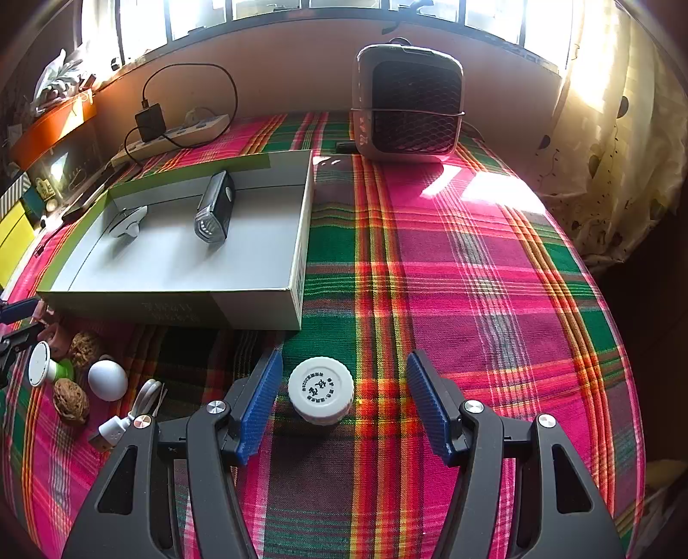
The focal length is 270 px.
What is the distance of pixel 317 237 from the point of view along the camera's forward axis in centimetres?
18.1

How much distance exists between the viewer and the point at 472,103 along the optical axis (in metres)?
0.376

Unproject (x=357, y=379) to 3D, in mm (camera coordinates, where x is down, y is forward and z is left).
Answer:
(43, 120, -7)

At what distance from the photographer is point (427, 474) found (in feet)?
0.297

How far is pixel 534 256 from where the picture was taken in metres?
0.176

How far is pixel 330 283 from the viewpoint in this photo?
0.511ft

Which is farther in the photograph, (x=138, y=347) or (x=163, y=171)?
(x=163, y=171)

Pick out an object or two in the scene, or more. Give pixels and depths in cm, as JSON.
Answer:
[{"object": "white jar", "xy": [321, 389], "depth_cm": 9.9}]

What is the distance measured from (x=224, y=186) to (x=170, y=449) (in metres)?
0.186

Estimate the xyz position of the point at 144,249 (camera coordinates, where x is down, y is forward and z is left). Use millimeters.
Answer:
(-33, 177, 167)

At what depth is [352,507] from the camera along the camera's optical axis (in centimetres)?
8.3

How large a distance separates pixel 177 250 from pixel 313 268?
110 mm

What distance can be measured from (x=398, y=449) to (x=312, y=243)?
136mm

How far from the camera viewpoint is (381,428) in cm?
10.5

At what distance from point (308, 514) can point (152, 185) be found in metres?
0.297

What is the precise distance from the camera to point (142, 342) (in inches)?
5.01

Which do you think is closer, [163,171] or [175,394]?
[175,394]

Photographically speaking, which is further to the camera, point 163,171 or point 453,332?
point 163,171
